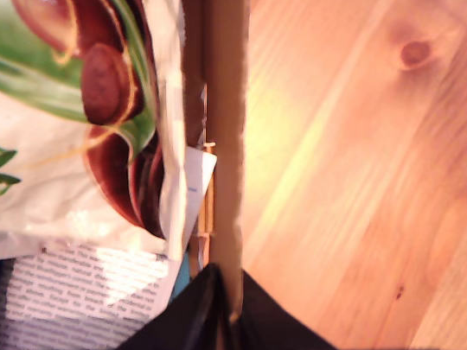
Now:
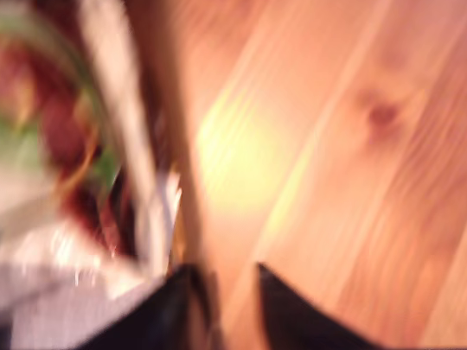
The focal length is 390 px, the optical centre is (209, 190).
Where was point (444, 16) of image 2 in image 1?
out of view
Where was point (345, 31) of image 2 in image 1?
out of view
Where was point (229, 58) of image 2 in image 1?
out of view
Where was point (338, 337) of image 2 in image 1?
on the gripper
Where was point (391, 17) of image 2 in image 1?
out of view
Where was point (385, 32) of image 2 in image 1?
out of view
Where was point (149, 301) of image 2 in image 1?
on the gripper
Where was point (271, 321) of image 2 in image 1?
on the gripper
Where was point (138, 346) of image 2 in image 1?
on the gripper
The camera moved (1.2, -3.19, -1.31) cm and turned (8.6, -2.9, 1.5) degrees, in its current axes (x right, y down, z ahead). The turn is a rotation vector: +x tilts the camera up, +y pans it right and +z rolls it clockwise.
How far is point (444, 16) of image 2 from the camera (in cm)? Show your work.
Match in image 1: out of view, so can't triangulate
Depth by eye ≈ 20.5 cm
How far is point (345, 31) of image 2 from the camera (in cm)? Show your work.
Match in image 1: out of view, so can't triangulate
Depth by eye ≈ 19.4 cm
